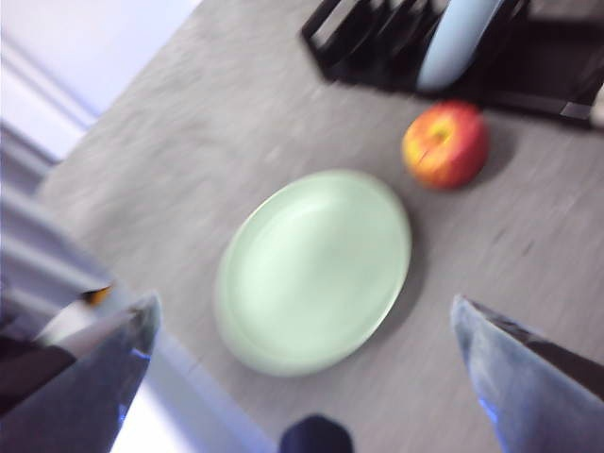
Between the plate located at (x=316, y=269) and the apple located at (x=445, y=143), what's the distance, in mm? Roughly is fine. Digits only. 172
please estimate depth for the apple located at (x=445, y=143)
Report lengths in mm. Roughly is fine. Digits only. 364
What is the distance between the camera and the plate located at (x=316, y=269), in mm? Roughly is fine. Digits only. 431
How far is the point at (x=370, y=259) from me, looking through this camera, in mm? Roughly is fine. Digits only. 409
